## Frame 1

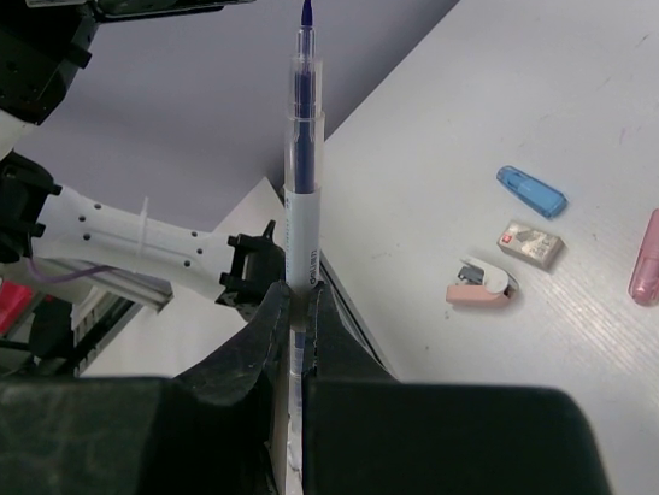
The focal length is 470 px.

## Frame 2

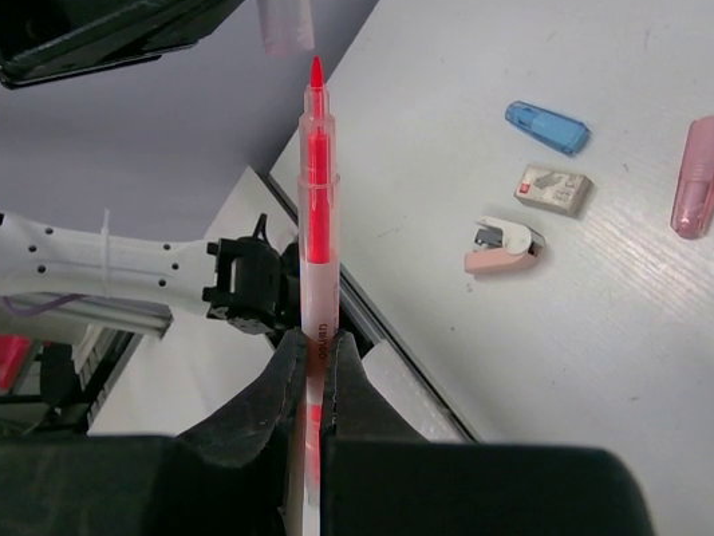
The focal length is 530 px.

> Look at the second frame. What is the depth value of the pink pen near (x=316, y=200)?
~4.7in
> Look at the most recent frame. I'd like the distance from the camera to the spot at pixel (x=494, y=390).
~17.4in
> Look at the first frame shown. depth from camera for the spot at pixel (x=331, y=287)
~24.6in
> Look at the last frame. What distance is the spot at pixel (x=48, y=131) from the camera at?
~25.3in
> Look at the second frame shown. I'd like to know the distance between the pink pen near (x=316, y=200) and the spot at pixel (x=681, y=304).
~13.4in
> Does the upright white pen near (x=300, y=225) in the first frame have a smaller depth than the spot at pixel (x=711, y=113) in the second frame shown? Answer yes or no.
yes
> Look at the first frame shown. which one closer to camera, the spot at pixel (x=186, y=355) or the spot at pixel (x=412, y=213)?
the spot at pixel (x=412, y=213)
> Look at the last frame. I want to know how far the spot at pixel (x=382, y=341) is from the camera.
~20.9in
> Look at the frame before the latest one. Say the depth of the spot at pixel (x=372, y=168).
~26.6in
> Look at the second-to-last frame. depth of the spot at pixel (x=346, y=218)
~26.2in
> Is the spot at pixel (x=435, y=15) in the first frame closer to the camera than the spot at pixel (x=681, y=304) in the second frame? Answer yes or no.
no
